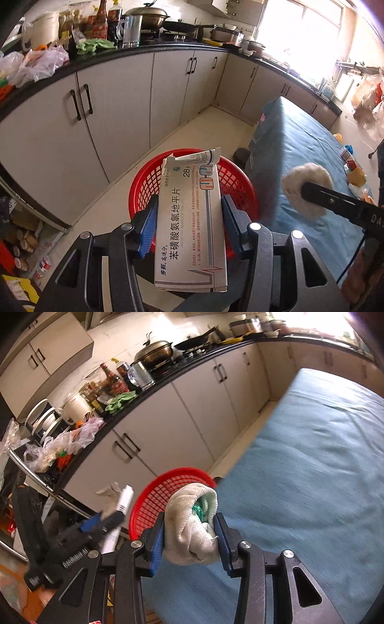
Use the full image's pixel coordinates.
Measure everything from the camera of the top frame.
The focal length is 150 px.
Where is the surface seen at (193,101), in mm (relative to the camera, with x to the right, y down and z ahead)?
(27, -527, 1259)

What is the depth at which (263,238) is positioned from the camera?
2.50 inches

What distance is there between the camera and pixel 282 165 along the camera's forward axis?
8.22 inches

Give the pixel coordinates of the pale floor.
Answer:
(192, 129)

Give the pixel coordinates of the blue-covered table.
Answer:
(300, 163)

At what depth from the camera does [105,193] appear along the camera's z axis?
2.644 ft

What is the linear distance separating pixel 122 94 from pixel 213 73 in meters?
1.030

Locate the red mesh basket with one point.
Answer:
(235,177)

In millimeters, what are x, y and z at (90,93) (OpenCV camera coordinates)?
(-371, -244, 411)

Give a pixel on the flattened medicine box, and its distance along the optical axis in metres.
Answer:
(192, 223), 0.099 metres

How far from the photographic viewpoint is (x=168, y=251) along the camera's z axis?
0.085 m

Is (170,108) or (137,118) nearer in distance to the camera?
(137,118)

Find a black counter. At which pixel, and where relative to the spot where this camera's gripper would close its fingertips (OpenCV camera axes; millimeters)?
(134, 49), offset (-231, -488, 318)

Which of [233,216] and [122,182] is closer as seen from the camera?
[233,216]

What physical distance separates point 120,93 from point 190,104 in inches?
30.82

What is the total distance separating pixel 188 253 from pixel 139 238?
36mm

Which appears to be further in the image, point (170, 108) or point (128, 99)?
point (170, 108)

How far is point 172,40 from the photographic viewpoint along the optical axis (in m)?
0.699

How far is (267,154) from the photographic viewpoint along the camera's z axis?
1.003 ft

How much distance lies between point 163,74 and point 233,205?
820 millimetres

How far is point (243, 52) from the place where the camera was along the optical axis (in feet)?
4.201

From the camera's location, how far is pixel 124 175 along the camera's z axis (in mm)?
913
